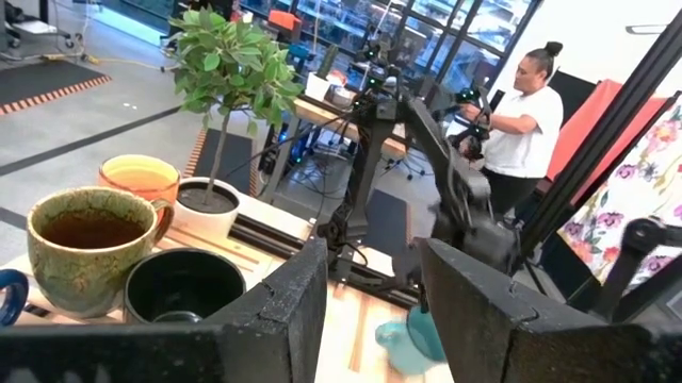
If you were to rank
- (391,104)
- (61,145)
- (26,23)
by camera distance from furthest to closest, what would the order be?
1. (26,23)
2. (61,145)
3. (391,104)

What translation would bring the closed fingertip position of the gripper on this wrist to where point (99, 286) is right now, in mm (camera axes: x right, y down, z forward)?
(-248, 70, 221)

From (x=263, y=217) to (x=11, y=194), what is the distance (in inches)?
71.54

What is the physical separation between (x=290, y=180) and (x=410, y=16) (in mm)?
2666

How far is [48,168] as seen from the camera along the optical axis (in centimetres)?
212.7

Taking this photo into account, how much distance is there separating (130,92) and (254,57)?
150.05 inches

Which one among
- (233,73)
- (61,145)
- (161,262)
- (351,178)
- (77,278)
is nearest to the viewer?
(77,278)

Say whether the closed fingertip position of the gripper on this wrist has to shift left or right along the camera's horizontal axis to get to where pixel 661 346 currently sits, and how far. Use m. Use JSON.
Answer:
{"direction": "right", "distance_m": 0.023}

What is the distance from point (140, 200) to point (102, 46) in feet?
17.092

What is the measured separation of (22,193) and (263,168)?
1.708m

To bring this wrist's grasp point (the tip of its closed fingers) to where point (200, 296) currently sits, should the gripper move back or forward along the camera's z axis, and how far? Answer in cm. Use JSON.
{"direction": "forward", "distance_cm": 30.4}

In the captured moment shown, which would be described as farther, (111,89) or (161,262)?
(111,89)

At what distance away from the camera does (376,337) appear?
0.701 metres

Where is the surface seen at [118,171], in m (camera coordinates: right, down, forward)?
(-0.282, -0.029, 0.427)

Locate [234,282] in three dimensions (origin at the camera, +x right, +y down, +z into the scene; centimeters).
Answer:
(-12.4, 9.9, 38.9)

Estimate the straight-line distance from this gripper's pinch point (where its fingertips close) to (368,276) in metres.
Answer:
0.823

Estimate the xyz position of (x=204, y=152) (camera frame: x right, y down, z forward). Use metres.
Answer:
(-1.211, -0.368, 2.967)

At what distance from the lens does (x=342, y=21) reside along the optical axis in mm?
4295

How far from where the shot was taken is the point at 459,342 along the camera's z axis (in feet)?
0.262

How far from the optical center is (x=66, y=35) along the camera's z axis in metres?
3.628

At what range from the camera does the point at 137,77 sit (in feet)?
13.251

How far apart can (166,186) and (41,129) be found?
2835 mm

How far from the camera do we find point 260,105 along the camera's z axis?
24.80 inches

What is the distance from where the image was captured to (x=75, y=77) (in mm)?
3377

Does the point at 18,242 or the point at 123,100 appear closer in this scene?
the point at 18,242

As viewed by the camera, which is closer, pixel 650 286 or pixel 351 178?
pixel 351 178

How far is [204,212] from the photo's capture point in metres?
0.680
